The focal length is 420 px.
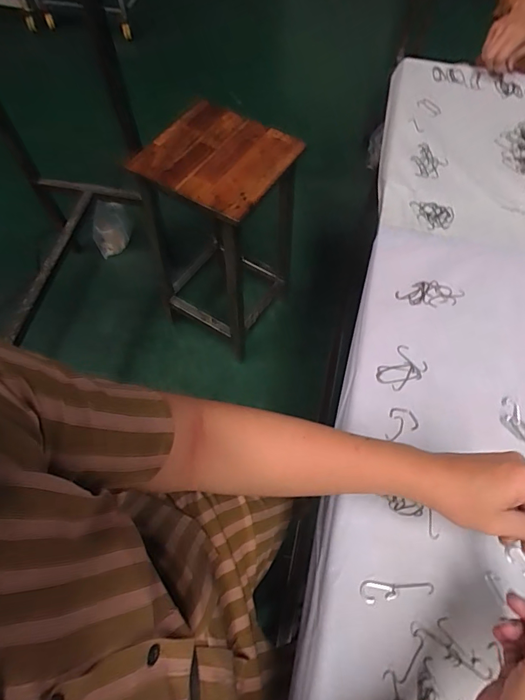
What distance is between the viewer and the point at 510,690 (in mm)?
291

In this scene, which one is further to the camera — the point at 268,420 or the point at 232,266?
the point at 232,266

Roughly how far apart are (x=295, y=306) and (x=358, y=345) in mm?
842

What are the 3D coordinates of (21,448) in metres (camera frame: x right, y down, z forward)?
(-0.126, 0.051, 0.221)

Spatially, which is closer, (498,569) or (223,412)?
(223,412)

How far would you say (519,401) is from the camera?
50.4cm

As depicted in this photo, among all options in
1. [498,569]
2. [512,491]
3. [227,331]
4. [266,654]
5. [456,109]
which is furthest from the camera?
[227,331]

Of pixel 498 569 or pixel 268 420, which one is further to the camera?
pixel 498 569

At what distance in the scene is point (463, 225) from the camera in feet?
2.077

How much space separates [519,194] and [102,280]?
4.237ft

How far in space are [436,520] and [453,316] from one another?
264mm

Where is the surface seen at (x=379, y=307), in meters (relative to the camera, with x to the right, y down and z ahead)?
(0.158, -0.057, 0.564)

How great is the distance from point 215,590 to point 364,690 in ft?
0.525

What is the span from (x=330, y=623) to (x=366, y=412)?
221 mm

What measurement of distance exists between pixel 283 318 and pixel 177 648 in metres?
1.163

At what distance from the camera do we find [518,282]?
584mm

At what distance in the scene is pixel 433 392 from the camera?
51.0 cm

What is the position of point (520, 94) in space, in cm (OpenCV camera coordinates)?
(48.3, -47.8, 78.6)

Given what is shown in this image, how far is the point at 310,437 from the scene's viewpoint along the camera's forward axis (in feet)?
1.206

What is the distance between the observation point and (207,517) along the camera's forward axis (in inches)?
20.46

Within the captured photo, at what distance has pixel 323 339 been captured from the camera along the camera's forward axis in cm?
137.3

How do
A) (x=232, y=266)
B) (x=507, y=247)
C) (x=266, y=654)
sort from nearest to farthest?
(x=266, y=654) < (x=507, y=247) < (x=232, y=266)

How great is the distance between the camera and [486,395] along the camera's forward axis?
1.667 ft
